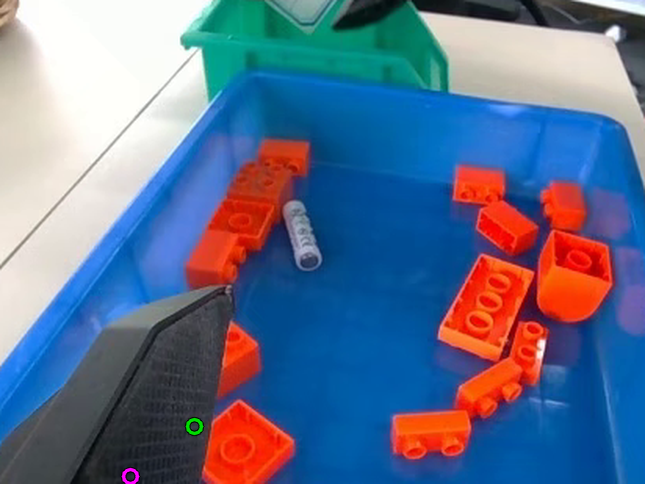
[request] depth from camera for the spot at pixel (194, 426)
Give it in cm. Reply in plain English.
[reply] Estimated at 8.5 centimetres.
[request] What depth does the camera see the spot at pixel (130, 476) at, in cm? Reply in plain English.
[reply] Roughly 6.7 centimetres from the viewpoint.
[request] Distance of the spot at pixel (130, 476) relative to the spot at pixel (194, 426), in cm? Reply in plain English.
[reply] Around 1.8 centimetres.
